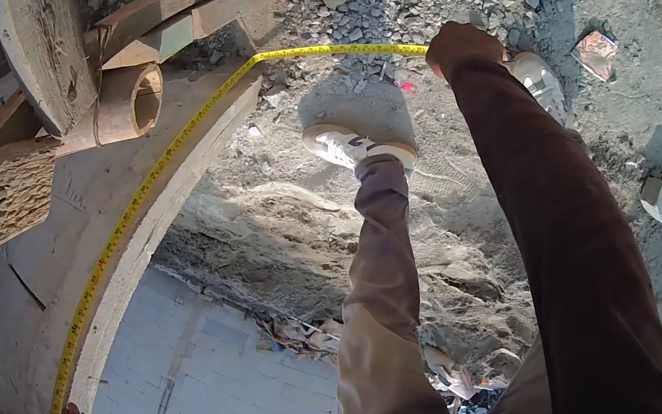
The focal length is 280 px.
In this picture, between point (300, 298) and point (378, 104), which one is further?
point (300, 298)

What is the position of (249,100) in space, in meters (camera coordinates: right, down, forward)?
(-0.194, -0.256, 0.623)

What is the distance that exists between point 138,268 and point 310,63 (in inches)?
21.44

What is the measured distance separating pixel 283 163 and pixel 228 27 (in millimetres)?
430

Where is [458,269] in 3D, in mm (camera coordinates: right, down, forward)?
(435, 206, 874)

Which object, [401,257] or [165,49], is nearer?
[165,49]

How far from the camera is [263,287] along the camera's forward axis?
170.1cm

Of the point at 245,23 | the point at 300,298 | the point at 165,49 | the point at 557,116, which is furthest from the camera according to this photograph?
the point at 300,298

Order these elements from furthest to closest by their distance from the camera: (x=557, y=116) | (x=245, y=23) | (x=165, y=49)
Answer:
(x=245, y=23), (x=557, y=116), (x=165, y=49)

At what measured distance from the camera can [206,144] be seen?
51.3 centimetres

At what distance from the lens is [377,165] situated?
579 mm

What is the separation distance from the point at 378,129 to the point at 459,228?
0.355 m

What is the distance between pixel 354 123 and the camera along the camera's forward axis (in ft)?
2.227

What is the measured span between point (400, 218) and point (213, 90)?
50.5cm

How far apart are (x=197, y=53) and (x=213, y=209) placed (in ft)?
2.373

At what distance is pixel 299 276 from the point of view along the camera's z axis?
165.7 centimetres

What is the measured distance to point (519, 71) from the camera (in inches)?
15.90

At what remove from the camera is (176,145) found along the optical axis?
16.04 inches

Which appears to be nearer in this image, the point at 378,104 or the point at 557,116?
the point at 557,116

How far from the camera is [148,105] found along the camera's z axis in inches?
7.97

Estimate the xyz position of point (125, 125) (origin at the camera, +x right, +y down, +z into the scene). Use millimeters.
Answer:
(-159, -68, 170)

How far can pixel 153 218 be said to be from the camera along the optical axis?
41.1 cm

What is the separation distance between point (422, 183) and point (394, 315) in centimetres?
40.3
